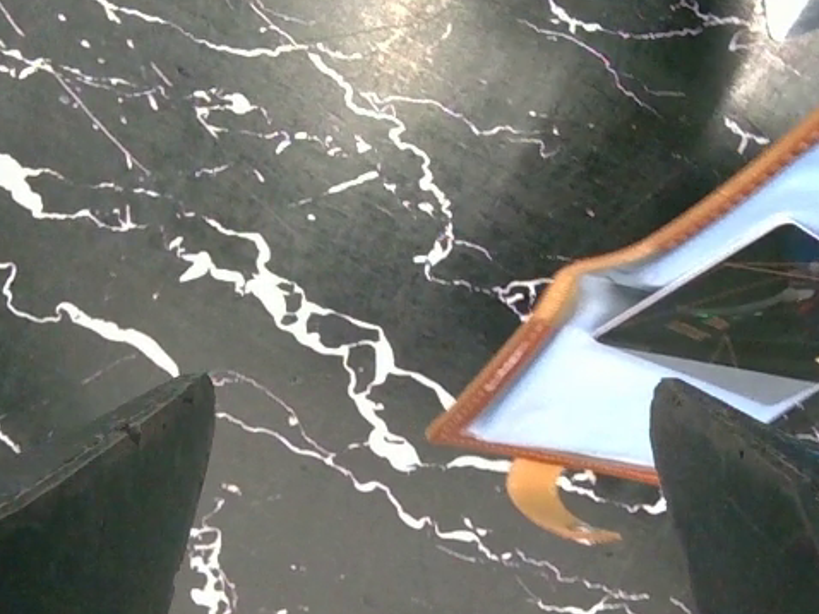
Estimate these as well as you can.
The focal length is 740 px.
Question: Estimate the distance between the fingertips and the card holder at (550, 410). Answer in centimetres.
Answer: 7 centimeters

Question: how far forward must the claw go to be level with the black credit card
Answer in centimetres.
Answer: 3 centimeters

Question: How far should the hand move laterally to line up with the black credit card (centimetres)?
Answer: right 9 centimeters

